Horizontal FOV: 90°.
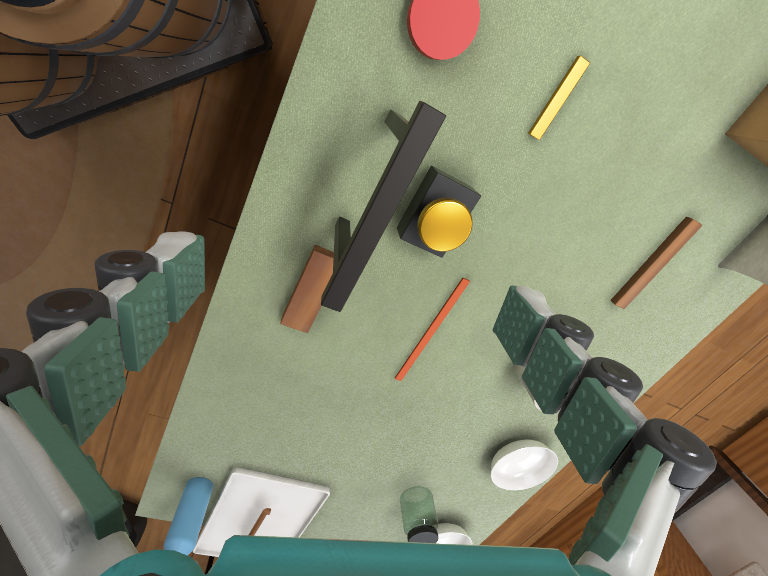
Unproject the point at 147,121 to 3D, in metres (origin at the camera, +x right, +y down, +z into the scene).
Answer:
(-0.828, -0.583, 1.337)

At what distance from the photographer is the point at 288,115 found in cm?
61.1

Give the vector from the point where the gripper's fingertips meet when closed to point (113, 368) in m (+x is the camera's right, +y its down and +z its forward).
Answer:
(-0.055, 0.019, -0.060)

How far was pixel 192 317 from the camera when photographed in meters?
1.757

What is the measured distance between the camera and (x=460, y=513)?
4.068 ft

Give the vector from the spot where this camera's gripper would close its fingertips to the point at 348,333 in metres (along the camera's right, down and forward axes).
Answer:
(-0.069, 0.100, 0.688)

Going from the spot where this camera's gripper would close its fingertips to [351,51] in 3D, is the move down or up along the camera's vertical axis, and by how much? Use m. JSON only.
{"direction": "up", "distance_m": 0.356}

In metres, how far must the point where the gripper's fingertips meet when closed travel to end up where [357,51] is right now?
0.557

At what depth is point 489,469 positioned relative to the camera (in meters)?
1.135

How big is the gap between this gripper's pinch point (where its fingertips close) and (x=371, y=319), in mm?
678

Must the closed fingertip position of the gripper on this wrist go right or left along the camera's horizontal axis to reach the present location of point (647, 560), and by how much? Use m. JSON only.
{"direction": "right", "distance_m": 0.056}

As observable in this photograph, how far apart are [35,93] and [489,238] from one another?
113.8cm

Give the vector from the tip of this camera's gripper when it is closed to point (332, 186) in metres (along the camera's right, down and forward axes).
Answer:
(-0.082, -0.179, 0.524)

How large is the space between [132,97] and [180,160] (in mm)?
273

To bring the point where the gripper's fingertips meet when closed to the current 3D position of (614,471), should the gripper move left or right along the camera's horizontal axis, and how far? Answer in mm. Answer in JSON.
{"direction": "right", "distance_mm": 68}

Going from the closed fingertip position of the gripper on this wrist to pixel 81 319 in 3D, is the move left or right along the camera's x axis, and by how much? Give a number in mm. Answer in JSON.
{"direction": "left", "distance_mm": 58}

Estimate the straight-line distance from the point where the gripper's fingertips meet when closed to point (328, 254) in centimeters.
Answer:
57.7

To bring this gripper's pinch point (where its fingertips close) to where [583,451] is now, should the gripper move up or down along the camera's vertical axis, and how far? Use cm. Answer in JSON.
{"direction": "down", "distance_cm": 4.5}

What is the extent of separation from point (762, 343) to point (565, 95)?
8.318 ft

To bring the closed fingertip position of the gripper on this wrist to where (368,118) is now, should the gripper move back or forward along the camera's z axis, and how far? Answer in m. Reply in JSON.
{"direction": "forward", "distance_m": 0.475}
